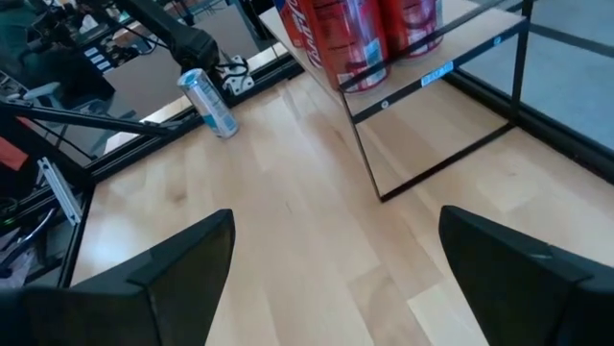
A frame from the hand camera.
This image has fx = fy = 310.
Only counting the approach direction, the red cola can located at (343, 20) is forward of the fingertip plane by 0.189 m.
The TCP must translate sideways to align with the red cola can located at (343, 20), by 0.021 m right.
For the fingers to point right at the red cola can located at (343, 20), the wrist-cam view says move up.
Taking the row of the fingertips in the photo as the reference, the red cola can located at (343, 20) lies above it.
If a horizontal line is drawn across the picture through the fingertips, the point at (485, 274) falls below it.
